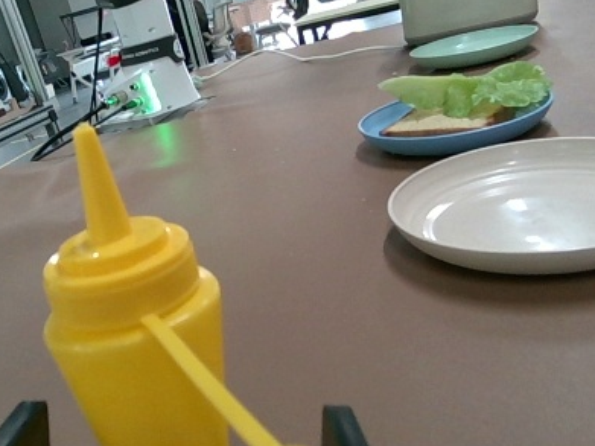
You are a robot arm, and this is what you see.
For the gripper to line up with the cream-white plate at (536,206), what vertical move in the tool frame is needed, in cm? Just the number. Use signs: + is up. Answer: 3.5
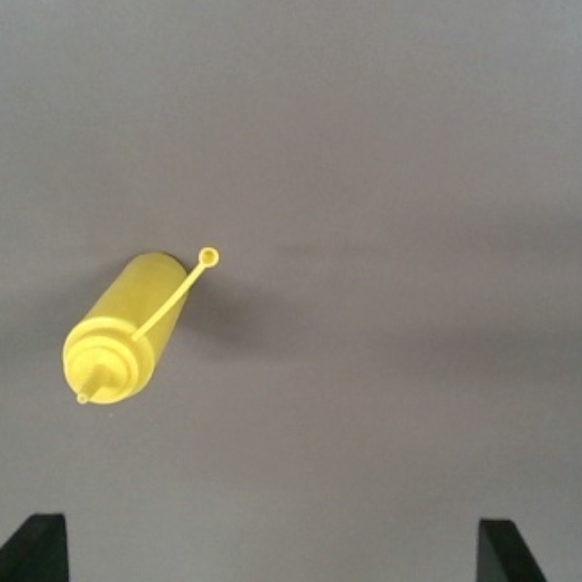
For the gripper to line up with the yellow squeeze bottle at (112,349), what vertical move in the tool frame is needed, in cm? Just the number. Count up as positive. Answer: 0.2
